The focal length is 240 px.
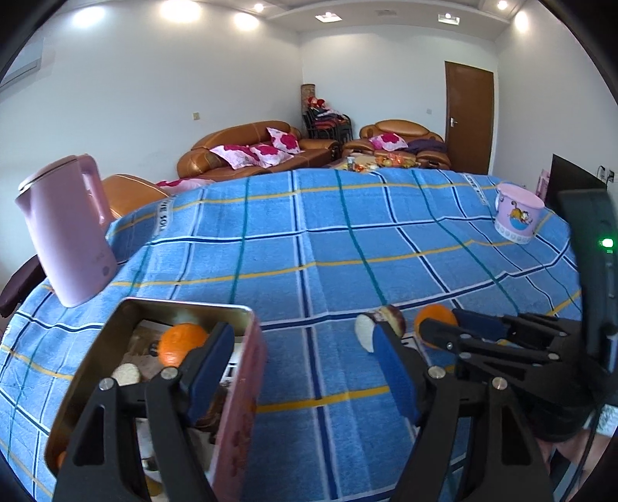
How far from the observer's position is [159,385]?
2.56 inches

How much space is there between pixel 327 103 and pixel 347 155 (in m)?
1.574

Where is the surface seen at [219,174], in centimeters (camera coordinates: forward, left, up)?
(188.1, 72.7, 78.6)

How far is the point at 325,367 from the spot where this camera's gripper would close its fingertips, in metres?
0.066

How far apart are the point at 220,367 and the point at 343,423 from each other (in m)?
0.099

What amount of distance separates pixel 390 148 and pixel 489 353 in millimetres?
3333

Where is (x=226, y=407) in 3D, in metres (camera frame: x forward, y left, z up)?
(0.108, 0.041, -0.078)

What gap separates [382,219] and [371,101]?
4111 mm

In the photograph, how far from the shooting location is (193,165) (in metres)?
2.005

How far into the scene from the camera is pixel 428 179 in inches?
15.20

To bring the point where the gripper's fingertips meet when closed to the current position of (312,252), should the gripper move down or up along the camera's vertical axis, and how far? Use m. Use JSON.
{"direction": "up", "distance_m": 0.049}

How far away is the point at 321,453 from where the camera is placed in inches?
4.62

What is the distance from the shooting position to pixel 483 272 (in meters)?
0.235

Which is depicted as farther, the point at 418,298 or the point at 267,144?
the point at 267,144

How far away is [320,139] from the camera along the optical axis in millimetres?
3206

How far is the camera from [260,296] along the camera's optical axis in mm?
246

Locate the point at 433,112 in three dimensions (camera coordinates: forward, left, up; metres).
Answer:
(2.879, -2.188, 2.518)

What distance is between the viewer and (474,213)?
1.175 ft

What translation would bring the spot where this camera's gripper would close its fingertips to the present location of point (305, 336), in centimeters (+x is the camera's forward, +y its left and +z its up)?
(7.1, -0.3, -2.8)

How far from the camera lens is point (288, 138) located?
2.833 m

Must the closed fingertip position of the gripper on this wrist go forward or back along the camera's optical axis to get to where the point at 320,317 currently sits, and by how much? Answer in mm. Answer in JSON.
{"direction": "forward", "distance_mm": 84}

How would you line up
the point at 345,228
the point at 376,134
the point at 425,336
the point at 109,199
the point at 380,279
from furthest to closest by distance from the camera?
1. the point at 376,134
2. the point at 109,199
3. the point at 345,228
4. the point at 380,279
5. the point at 425,336

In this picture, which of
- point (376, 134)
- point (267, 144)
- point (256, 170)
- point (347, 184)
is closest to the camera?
point (347, 184)

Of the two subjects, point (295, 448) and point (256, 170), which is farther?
point (256, 170)

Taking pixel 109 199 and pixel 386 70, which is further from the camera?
pixel 386 70

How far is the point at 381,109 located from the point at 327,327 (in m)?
4.282

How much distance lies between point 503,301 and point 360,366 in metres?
0.189
